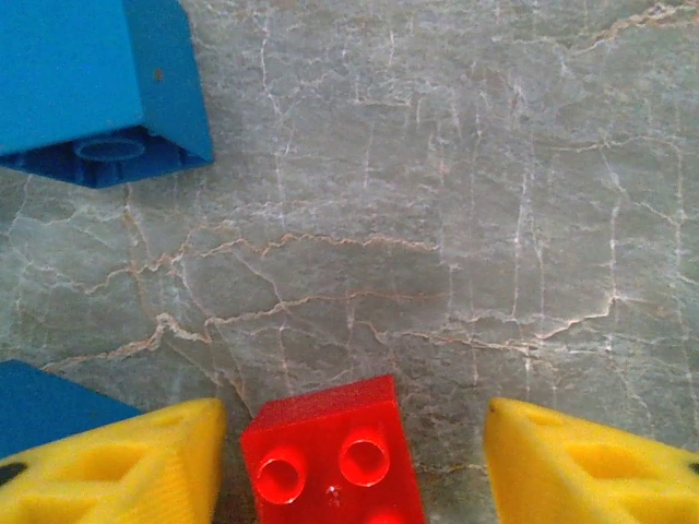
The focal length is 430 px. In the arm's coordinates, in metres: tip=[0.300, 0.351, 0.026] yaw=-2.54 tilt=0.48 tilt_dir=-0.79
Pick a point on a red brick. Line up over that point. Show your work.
Red brick: at (334, 463)
Where the gripper would land: (355, 418)
Offset right in the image ≈ -0.003 m
Offset up in the image ≈ -0.004 m
Image right, in the arm's axes = (cos(yaw), sin(yaw)) = (cos(-2.54), sin(-2.54)) = (-0.824, -0.566)
Image up, in the arm's axes = (-sin(yaw), cos(yaw)) = (0.566, -0.824)
Move = offset right × image right + offset up × image up = -0.003 × (-0.824, -0.566) + (-0.004) × (0.566, -0.824) = (0.000, 0.005) m
Target = tip + move = (0.300, 0.351) + (0.000, 0.005) = (0.300, 0.356) m
Length of the move = √(0.000² + 0.005²) = 0.005 m
Lined up before moving (within 0.02 m)? 0.005 < 0.02, so yes
